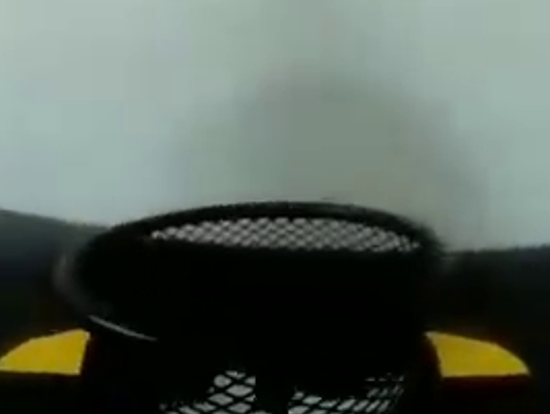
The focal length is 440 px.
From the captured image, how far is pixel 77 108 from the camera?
1.554ft

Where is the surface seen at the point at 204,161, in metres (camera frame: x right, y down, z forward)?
(-0.070, -0.045, 0.432)

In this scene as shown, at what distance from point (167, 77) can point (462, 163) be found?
29.6 centimetres

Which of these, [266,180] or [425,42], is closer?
[425,42]

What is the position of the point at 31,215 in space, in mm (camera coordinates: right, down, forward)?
(-338, 22, 543)

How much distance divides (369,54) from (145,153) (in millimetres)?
257

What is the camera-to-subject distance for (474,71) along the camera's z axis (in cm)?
32.2

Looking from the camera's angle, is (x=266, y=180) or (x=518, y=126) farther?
(x=266, y=180)

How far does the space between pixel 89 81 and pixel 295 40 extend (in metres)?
0.252

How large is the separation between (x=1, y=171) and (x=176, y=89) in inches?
13.89

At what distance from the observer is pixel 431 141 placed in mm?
352

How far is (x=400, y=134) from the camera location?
1.180ft

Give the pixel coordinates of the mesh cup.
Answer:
(260, 330)

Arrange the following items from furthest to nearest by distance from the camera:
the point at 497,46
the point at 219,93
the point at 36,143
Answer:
the point at 36,143 > the point at 219,93 > the point at 497,46

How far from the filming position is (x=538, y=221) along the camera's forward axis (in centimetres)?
33.6

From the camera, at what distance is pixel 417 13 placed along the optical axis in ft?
1.065

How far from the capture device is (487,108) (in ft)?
1.073

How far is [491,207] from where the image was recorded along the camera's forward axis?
1.143 ft
